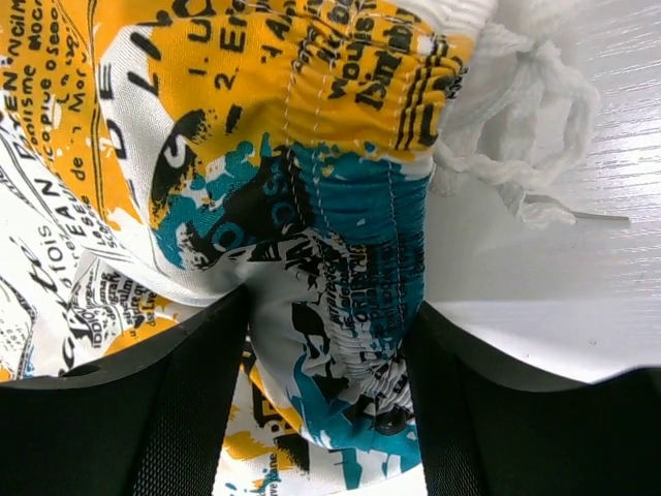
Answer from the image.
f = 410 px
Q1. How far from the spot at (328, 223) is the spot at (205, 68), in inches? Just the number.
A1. 1.6

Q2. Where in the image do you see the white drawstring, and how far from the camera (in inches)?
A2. (517, 124), 3.9 inches

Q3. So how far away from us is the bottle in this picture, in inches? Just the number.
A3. Not in view.

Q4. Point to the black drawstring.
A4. Not visible.

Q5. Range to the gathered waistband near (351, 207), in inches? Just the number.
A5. 3.5

